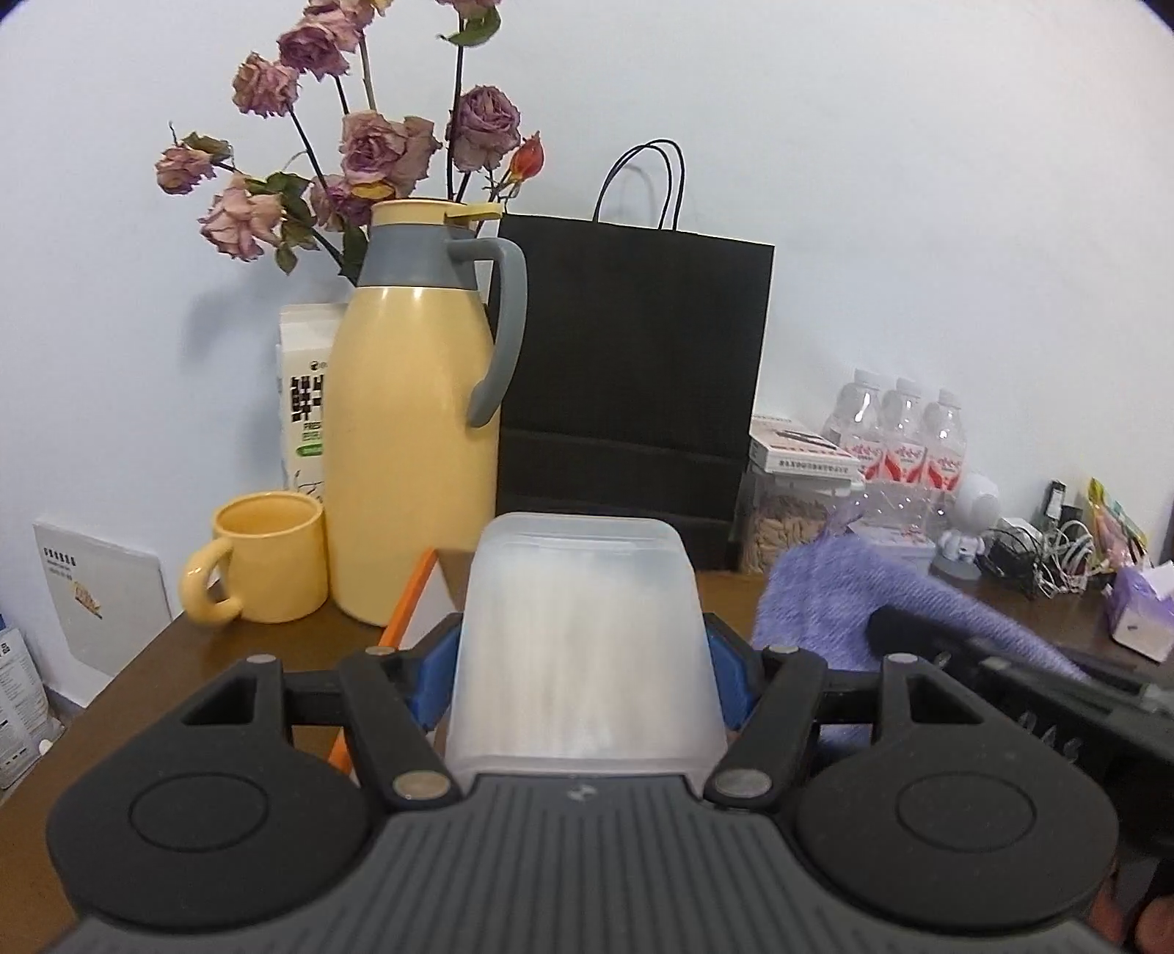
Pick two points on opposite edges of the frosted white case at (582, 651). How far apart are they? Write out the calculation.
Actual span ≈ 5.3 cm
Edge pixels: (459, 650), (708, 653)
Span in the image = sqrt((708 - 459)^2 + (653 - 650)^2) = 249 px
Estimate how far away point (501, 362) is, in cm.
33.5
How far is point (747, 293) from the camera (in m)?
0.448
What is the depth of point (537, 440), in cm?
50.2
